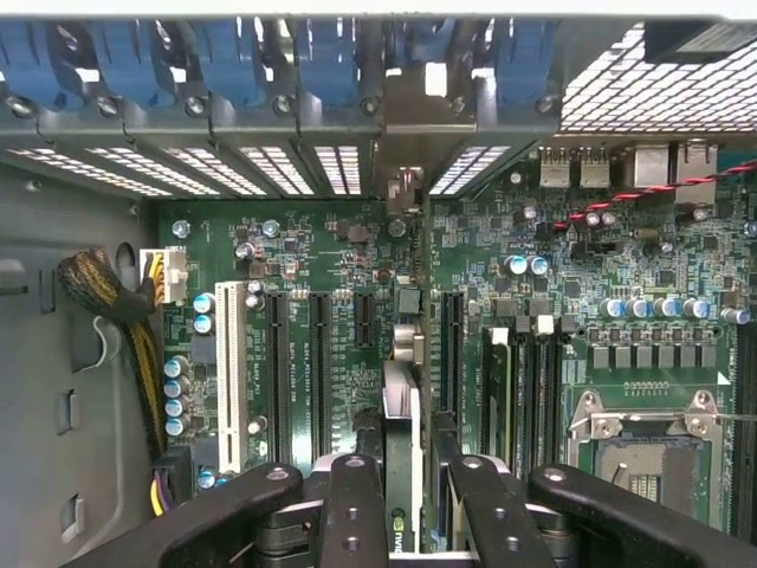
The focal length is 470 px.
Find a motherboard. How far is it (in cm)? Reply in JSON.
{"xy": [576, 342], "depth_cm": 22.3}
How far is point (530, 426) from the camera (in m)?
0.221
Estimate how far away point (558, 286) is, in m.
0.221
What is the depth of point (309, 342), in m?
0.220
